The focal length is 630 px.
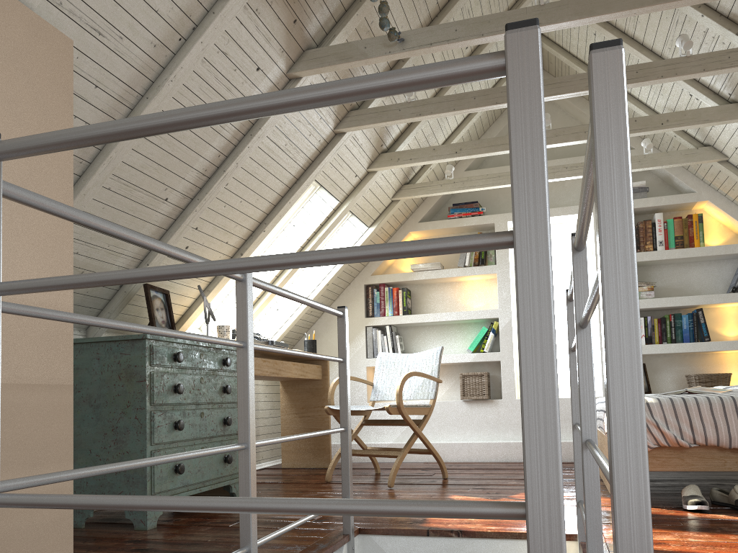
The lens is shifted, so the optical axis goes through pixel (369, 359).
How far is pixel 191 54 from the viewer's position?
87.0 inches

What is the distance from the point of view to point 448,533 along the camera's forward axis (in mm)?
2282

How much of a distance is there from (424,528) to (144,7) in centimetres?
198

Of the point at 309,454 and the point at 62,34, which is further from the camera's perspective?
the point at 309,454

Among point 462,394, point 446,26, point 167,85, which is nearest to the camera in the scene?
point 167,85

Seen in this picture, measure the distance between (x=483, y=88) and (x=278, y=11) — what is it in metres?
2.18

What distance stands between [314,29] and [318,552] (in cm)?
208

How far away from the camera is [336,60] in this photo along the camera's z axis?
2.64 m

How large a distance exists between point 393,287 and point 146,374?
2820 mm

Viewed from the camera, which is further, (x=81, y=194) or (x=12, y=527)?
(x=81, y=194)

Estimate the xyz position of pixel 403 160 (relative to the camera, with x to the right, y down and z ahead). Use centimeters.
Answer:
(21, -119, 379)

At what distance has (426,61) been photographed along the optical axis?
136 inches

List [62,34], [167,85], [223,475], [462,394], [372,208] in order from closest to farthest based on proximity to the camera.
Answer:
[62,34], [167,85], [223,475], [372,208], [462,394]

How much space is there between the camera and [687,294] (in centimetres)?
454

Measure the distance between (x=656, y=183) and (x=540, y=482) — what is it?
4.73m

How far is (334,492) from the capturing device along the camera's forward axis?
3.32 metres

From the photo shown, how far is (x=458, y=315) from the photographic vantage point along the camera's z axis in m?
4.79

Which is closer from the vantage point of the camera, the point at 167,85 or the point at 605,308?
the point at 605,308

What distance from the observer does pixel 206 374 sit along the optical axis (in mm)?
2926

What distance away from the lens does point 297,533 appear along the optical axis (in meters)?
2.32

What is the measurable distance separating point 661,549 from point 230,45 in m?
2.28

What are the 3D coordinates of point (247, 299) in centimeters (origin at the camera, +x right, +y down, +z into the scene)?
(-30, -15, 157)

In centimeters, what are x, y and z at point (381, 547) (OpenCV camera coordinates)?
(5, 70, 236)
